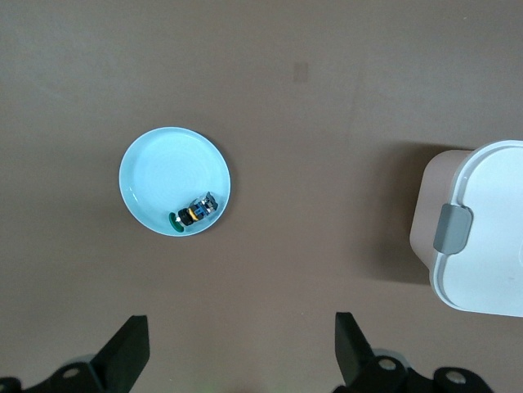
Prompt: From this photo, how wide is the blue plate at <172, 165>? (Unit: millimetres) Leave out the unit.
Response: 185

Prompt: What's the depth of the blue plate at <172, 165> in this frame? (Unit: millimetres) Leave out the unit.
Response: 538

